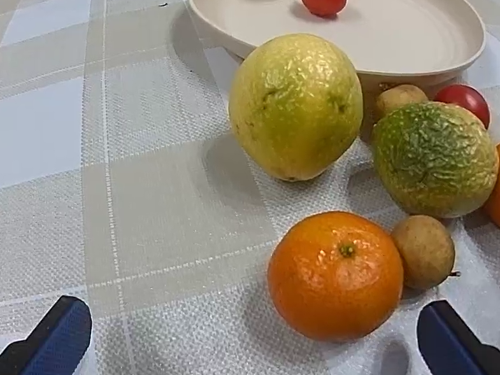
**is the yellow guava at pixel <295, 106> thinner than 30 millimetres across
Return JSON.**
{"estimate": false}

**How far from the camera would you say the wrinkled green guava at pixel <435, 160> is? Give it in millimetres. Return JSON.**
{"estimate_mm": 125}

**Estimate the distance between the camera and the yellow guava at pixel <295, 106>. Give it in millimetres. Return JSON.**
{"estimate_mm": 130}

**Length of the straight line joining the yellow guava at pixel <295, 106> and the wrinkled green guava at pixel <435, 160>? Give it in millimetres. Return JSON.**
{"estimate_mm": 52}

